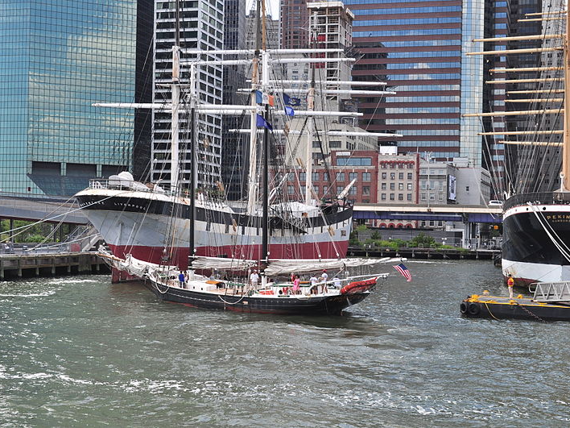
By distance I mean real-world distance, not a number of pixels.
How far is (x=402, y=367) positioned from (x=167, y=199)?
38.4 m

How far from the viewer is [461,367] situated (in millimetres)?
31676

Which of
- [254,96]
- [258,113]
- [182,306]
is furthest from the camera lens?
[254,96]

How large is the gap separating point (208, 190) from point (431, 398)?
46493 millimetres

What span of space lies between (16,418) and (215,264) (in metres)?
27.6

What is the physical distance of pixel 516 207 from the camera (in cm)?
6024

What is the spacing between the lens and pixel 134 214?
64.9 meters

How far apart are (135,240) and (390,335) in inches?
1294

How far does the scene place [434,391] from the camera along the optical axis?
28.0 m

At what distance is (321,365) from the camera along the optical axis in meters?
31.7

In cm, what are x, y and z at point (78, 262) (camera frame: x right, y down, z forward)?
(-2092, 489, 7599)

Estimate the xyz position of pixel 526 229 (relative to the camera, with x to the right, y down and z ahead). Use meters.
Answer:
(18.55, 1.17, 57.96)

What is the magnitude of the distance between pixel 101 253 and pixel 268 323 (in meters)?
25.3

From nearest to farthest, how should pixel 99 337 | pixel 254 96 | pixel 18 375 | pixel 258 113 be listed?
pixel 18 375, pixel 99 337, pixel 258 113, pixel 254 96

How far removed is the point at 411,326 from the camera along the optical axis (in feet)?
138

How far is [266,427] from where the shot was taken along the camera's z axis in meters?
23.7

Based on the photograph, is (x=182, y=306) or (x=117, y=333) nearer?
(x=117, y=333)

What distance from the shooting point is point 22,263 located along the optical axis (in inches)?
2648

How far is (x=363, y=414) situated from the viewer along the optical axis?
25.0 meters

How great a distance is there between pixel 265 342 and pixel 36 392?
12493 millimetres

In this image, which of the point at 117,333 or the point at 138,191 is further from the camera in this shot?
the point at 138,191

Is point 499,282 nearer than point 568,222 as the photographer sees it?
No

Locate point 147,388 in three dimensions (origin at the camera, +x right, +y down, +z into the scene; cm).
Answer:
(-509, 644, 2783)
